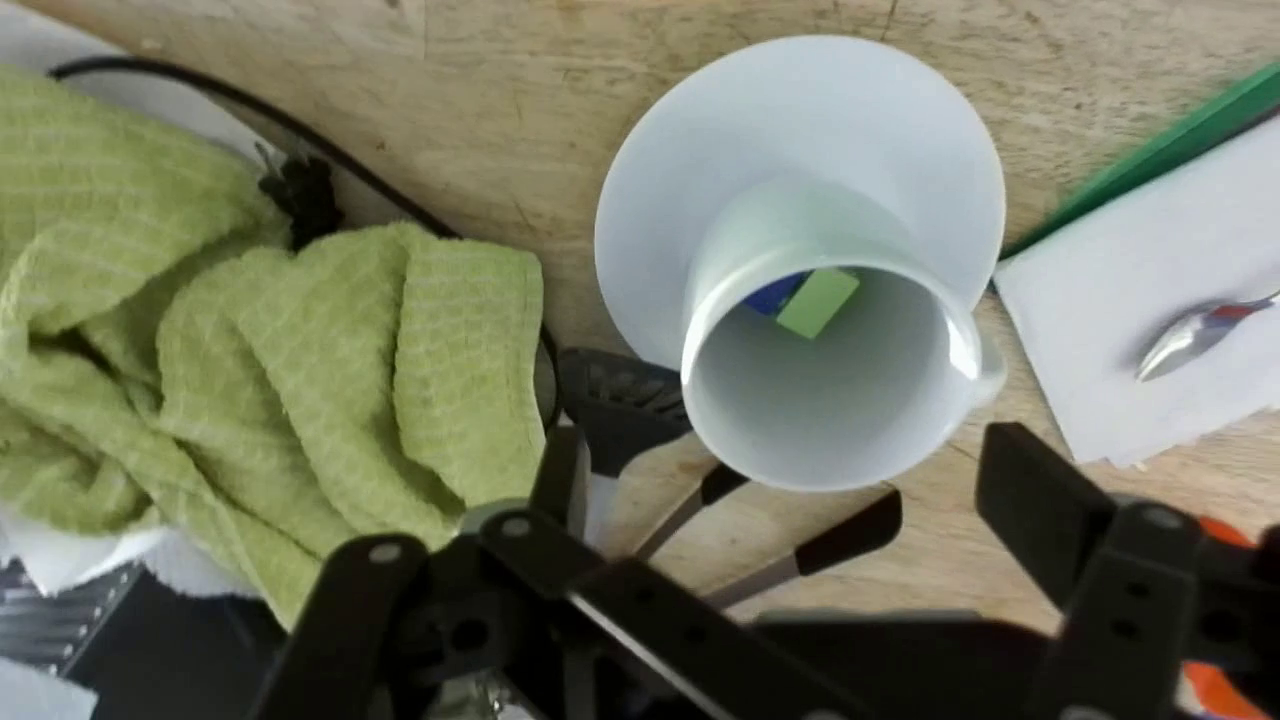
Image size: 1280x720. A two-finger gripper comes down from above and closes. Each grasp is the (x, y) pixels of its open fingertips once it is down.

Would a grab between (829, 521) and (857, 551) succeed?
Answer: Yes

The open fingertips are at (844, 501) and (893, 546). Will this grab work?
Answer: Yes

